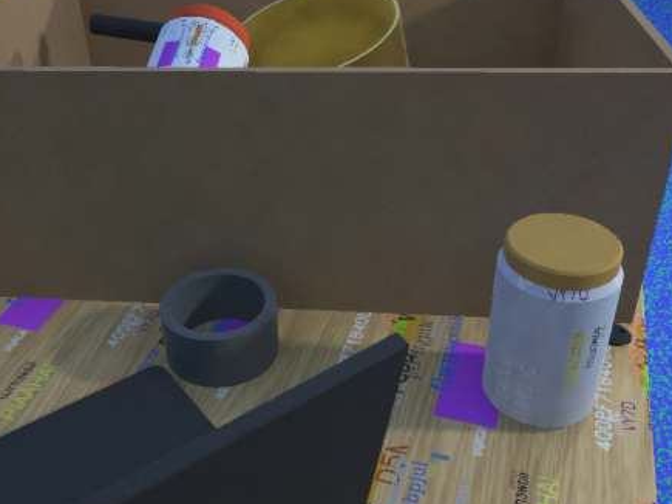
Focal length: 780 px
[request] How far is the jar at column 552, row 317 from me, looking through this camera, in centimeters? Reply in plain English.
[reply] The jar at column 552, row 317 has a depth from the camera of 51.3 centimetres.
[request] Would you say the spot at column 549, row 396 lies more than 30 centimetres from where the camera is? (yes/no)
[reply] Yes.
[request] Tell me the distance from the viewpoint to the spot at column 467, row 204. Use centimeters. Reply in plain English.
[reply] Seen from the camera, the spot at column 467, row 204 lies at a depth of 61.7 centimetres.
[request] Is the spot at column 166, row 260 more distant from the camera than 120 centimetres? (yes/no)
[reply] No.
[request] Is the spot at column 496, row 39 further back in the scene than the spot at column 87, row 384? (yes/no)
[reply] Yes.
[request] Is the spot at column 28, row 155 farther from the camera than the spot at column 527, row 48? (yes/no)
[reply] No.
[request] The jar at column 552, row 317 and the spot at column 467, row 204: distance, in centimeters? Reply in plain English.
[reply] Measured point to point, the jar at column 552, row 317 and the spot at column 467, row 204 are 13.6 centimetres apart.
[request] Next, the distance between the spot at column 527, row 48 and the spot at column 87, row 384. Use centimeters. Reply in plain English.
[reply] The spot at column 527, row 48 and the spot at column 87, row 384 sit about 64.2 centimetres from each other.
